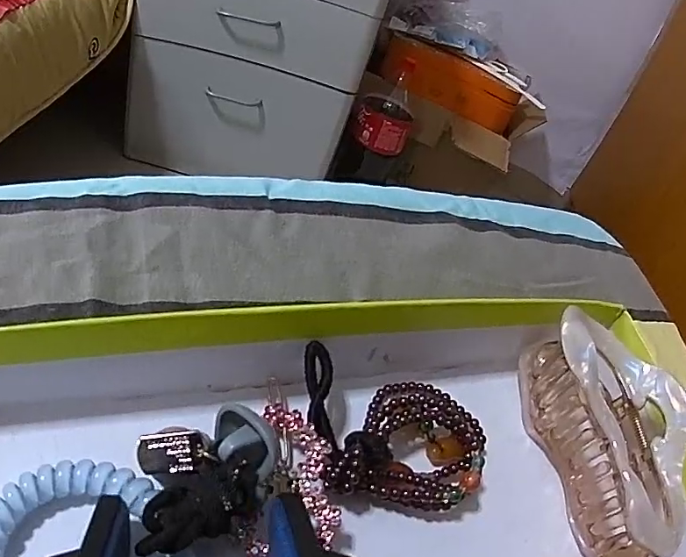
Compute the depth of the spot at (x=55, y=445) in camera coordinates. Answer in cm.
11.9 cm
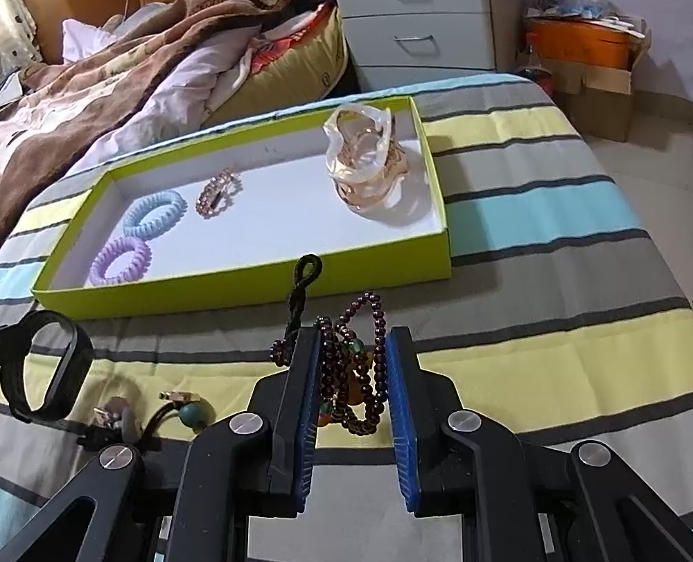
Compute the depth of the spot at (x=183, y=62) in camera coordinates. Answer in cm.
74.9 cm
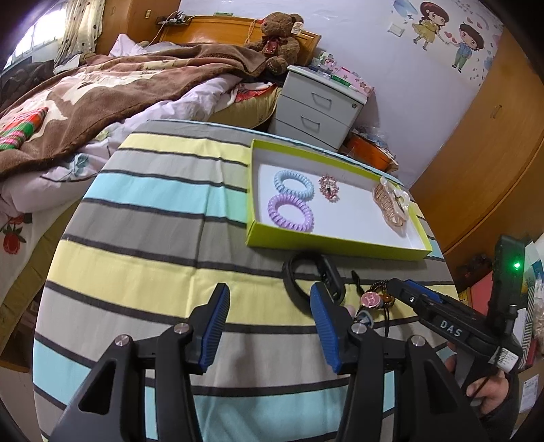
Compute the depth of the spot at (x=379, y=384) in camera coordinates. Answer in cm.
4.7 cm
